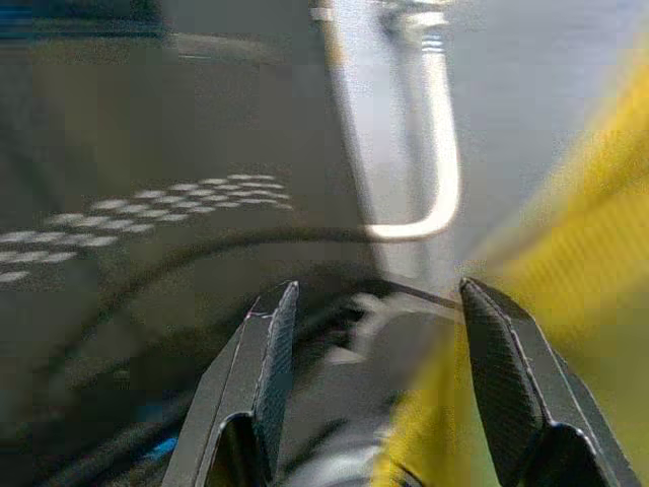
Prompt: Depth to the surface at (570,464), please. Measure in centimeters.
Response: 6.7 cm

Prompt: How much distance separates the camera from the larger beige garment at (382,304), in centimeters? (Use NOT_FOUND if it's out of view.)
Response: NOT_FOUND

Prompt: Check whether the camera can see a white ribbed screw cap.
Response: no

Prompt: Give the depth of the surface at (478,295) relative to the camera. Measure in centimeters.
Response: 9.5 cm

